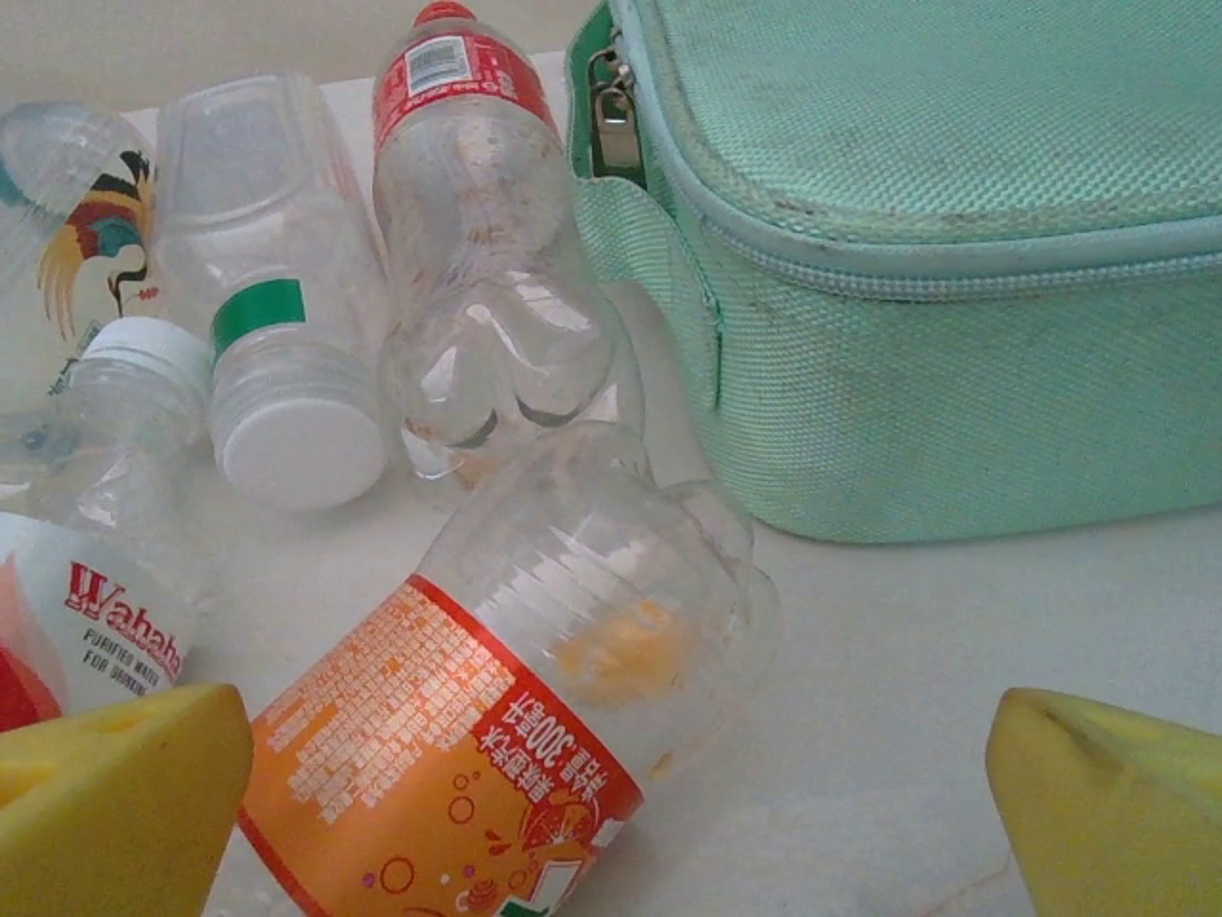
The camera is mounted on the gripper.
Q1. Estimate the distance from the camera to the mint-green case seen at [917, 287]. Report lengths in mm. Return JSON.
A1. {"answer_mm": 121}

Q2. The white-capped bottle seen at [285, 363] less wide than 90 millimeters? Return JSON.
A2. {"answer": true}

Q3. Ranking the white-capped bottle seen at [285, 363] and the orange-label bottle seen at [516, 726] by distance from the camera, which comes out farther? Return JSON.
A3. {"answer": "white-capped bottle"}

